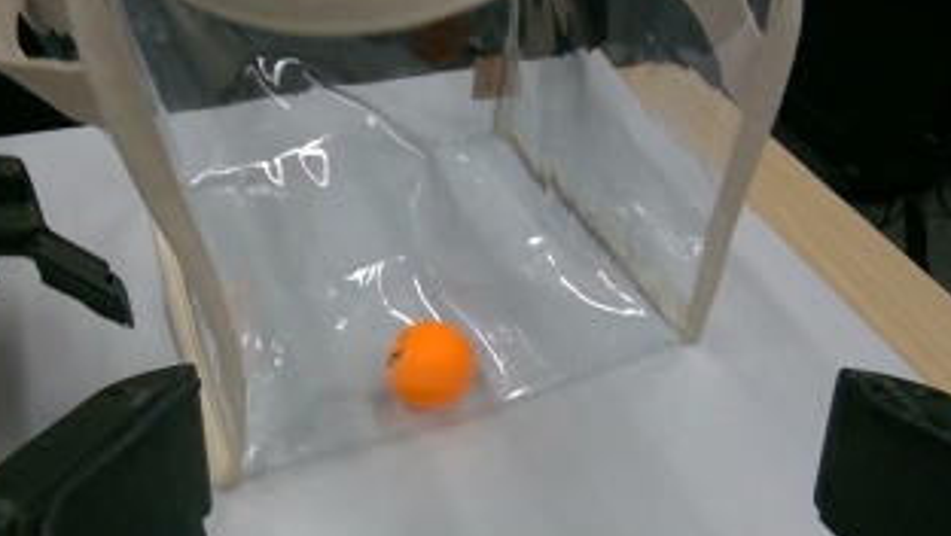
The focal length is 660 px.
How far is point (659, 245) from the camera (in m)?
0.392
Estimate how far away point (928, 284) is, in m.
0.416
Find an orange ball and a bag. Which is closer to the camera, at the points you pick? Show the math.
Orange ball: at (431, 354), depth ~ 28.3 cm
Bag: at (458, 156), depth ~ 42.7 cm
Compare the depths: 28.3 < 42.7
Answer: orange ball
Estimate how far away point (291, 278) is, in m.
0.351
